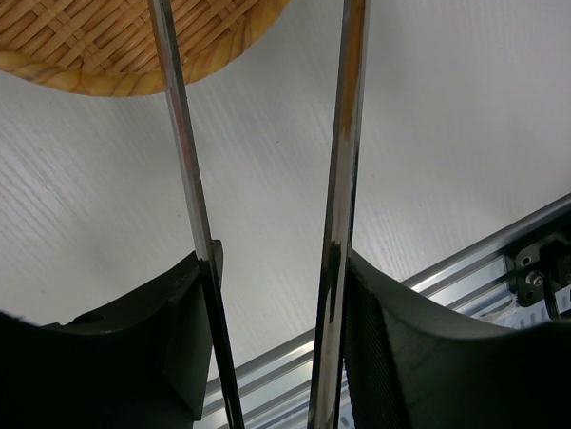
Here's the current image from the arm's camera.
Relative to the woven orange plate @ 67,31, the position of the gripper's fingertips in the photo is lower.
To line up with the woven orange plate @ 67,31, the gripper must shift left.
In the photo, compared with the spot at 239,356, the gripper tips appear higher.
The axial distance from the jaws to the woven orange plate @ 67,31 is 6.8 cm.
